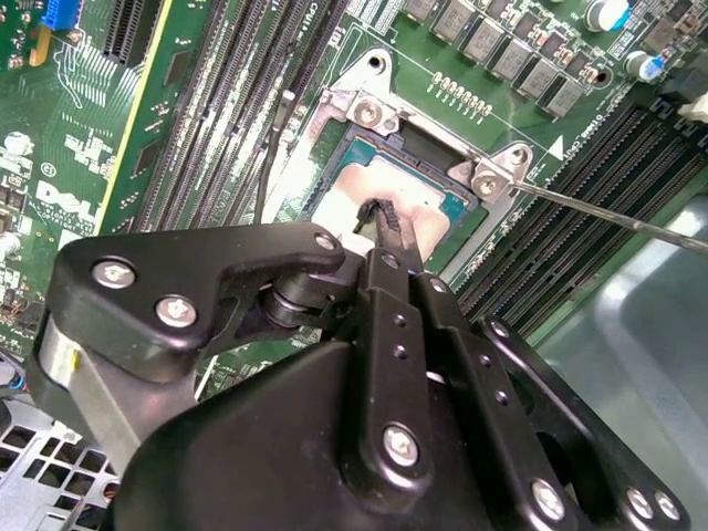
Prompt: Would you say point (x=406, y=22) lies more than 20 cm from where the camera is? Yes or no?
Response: no

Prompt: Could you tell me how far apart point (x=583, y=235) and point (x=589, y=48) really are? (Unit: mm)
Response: 63 mm

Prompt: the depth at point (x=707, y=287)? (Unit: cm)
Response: 14.0 cm

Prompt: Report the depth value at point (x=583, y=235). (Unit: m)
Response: 0.159 m

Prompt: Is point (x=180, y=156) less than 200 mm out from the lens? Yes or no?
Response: yes

